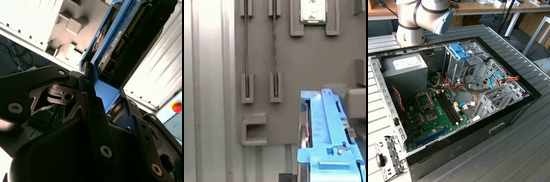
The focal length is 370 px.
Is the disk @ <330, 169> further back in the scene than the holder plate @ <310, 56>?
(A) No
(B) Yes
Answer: A
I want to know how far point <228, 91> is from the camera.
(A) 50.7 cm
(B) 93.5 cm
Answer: A
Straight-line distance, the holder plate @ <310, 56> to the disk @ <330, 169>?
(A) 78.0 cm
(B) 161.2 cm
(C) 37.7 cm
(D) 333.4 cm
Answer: C
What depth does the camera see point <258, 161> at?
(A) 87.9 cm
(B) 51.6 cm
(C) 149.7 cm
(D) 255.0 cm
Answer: B
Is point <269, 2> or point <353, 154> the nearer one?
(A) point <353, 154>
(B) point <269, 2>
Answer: A
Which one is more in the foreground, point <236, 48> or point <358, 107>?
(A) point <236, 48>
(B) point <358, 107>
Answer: B
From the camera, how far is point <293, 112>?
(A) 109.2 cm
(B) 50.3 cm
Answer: B
